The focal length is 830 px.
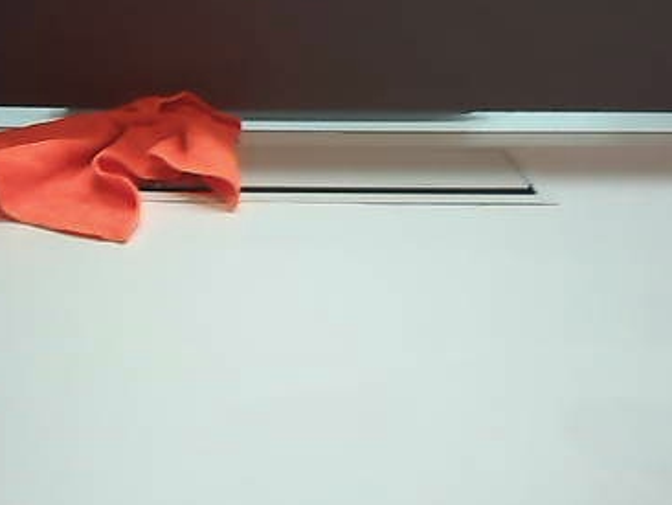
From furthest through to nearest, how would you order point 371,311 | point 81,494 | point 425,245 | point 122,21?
1. point 122,21
2. point 425,245
3. point 371,311
4. point 81,494

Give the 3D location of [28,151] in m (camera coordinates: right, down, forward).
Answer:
(-0.210, -0.069, 0.557)

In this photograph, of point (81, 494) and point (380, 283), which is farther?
point (380, 283)

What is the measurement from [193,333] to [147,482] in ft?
0.361

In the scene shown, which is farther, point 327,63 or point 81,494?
point 327,63

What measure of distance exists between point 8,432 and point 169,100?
0.362 m

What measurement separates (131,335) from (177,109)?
10.97 inches

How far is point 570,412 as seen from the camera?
1.268 ft

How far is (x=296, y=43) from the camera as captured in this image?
66.1 cm

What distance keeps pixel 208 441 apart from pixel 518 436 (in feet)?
0.439

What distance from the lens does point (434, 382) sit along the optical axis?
0.399m

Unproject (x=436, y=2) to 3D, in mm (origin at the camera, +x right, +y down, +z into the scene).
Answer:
(75, -191, 657)

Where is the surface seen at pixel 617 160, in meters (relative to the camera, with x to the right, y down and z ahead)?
(0.220, -0.072, 0.684)

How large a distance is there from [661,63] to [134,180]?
1.407 feet

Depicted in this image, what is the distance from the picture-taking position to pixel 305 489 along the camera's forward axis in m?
0.328

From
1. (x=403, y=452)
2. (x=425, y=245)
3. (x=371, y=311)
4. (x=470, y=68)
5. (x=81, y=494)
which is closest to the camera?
(x=81, y=494)

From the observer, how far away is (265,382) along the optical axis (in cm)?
38.9

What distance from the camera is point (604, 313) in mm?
468

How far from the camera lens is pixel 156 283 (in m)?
0.465

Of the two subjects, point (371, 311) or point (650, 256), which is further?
point (650, 256)

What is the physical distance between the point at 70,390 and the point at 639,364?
0.275 m

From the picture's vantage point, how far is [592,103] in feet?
2.340

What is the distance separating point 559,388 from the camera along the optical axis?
402 mm
